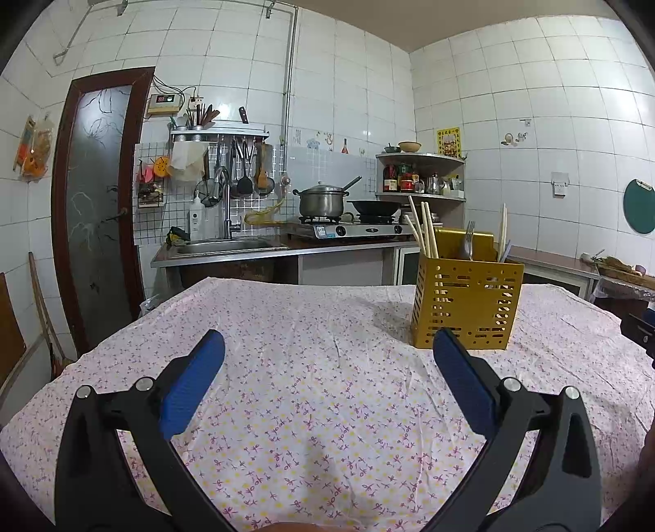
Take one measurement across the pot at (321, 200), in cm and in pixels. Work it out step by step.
Actual size ≈ 18.0 cm
Edge pixels: (327, 184), (331, 217)
Size in pixels = sqrt((331 - 327)^2 + (217 - 184)^2) = 33 px
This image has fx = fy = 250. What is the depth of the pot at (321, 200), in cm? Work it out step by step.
Distance from the camera = focal length * actual size / size in pixels = 250 * 18.0 / 33 = 136.4 cm
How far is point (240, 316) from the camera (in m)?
0.404
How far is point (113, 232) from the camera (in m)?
1.072
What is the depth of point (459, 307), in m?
0.305
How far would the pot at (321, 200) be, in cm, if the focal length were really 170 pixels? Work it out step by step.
Distance from the camera = focal length * actual size / size in pixels = 170 * 18.0 / 33 = 92.7 cm
